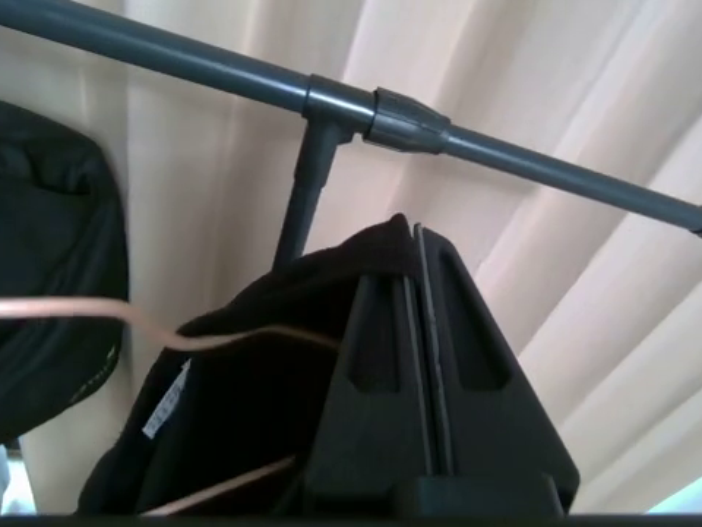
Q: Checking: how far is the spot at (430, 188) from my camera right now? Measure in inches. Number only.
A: 21
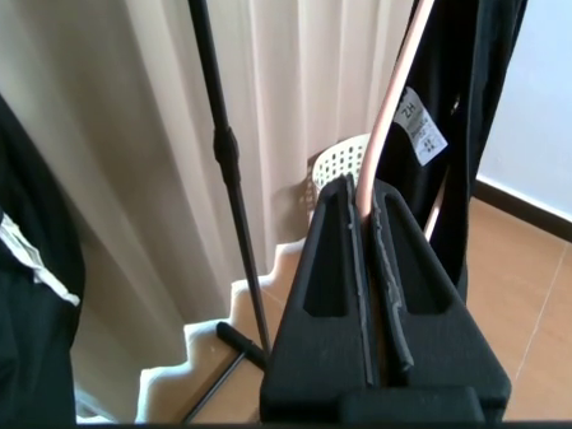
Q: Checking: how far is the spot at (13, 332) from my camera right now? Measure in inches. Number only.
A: 14
